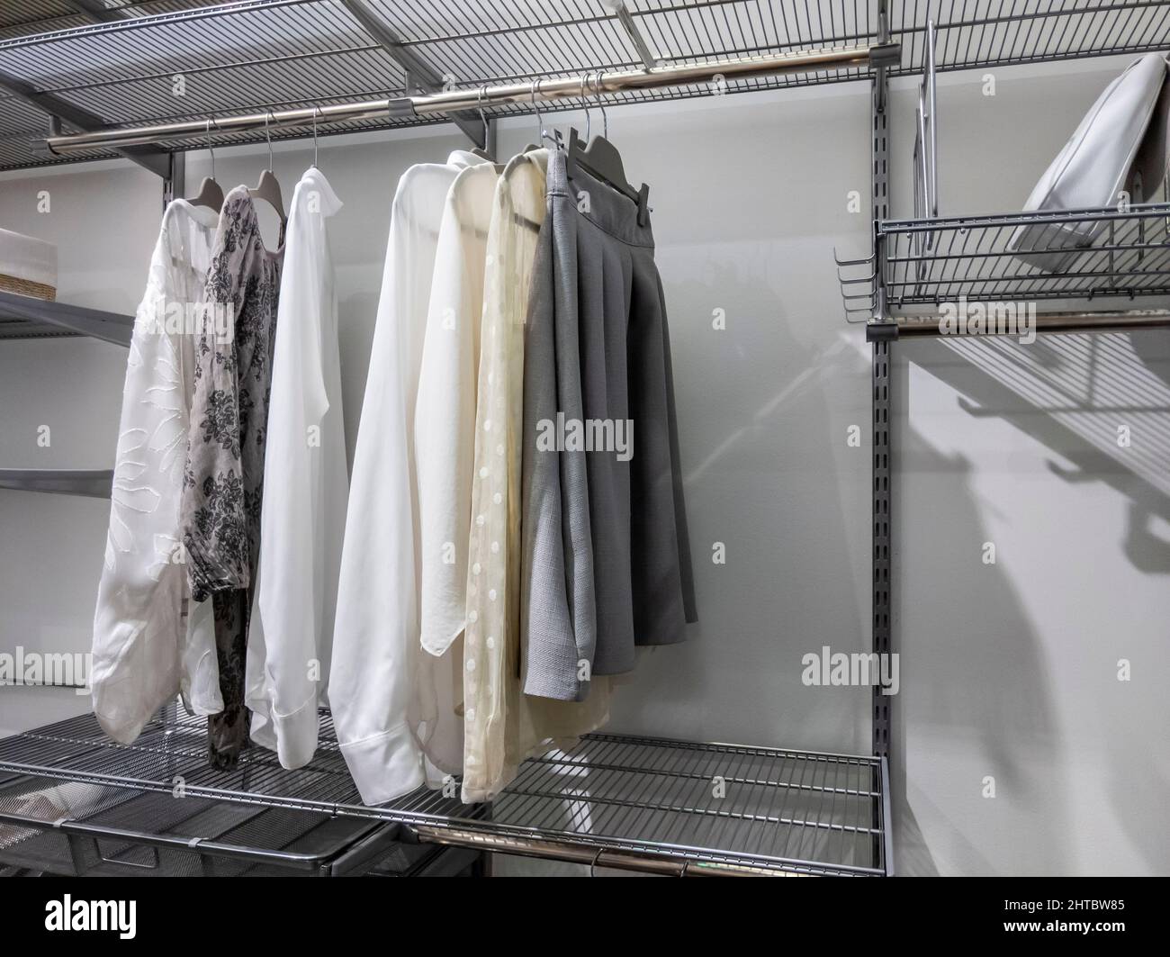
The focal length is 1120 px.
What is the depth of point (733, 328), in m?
1.56
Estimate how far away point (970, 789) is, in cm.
145.6
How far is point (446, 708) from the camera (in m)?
1.27
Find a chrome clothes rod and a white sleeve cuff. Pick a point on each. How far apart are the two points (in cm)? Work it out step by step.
Chrome clothes rod: pixel (488, 96), depth ≈ 139.6 cm
White sleeve cuff: pixel (385, 764), depth ≈ 121.6 cm
Gap across the image ≈ 79.2 cm
Depth gap = 139.6 - 121.6 = 18.0 cm
Straight-line distance = sqrt(gap across the image^2 + depth gap^2) = sqrt(79.2^2 + 18.0^2) = 81.2 cm
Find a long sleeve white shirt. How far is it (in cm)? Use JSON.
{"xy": [390, 520], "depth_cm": 124.7}
